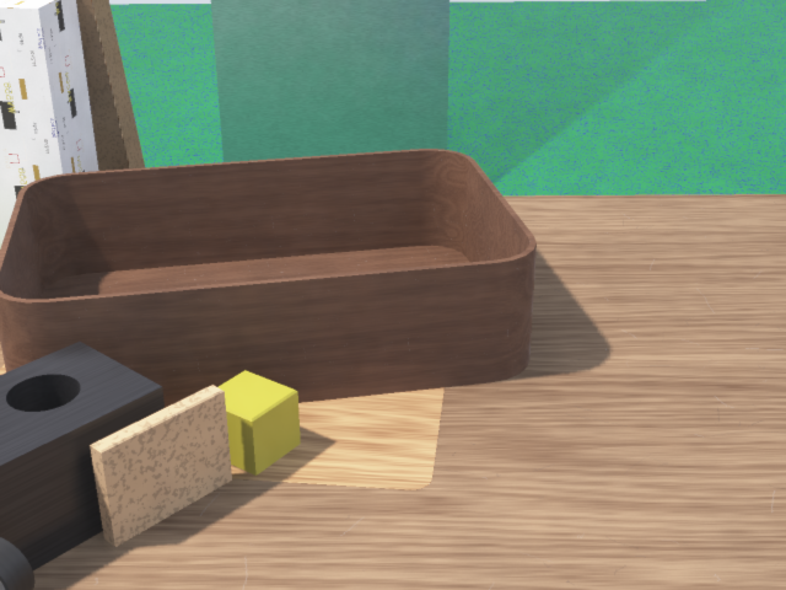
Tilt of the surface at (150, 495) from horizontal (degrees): 90°
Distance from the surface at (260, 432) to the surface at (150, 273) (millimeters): 243 mm
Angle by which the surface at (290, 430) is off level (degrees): 90°
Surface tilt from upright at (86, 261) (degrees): 0°
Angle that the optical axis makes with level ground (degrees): 26°
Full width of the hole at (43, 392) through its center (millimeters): 32 mm
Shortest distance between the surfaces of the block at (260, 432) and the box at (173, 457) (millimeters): 8 mm
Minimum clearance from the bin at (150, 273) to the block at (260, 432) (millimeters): 15 mm
